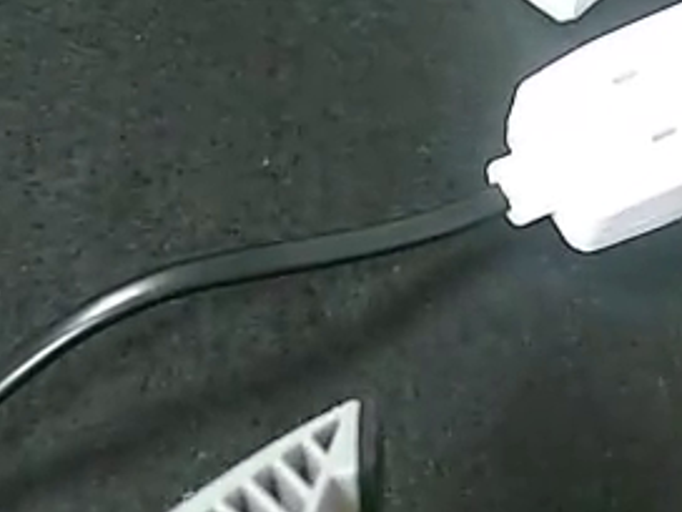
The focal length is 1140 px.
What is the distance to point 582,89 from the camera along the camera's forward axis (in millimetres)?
183

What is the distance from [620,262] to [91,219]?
0.091 meters

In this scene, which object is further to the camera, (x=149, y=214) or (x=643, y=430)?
(x=149, y=214)

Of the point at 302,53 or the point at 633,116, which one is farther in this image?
the point at 302,53

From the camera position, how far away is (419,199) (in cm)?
19.8

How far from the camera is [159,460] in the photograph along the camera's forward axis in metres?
0.181

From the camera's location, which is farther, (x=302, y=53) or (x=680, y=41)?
(x=302, y=53)

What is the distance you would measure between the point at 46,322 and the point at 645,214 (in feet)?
0.329

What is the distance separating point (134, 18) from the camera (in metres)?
0.218

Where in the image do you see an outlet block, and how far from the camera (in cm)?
[675,124], 17.9 cm

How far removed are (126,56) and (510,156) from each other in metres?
0.075

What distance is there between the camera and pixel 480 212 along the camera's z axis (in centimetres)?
18.6

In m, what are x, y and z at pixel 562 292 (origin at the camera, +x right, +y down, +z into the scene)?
(0.037, 0.006, 0.189)

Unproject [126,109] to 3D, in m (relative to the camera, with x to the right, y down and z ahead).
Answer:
(-0.038, -0.026, 0.209)

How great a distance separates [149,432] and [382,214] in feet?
0.175

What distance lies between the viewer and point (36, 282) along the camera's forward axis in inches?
7.70

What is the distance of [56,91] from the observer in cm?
21.2

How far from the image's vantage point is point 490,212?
0.186 m
